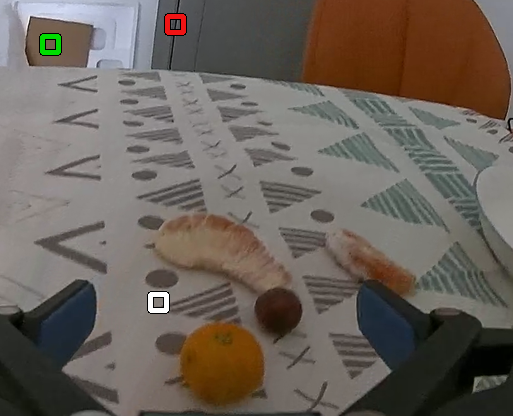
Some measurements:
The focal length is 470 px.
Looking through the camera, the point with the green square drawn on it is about 1.49m away.
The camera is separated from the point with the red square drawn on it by 1.61m.
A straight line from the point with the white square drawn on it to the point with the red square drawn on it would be 1.56m long.
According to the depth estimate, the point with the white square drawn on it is 0.25m from the camera.
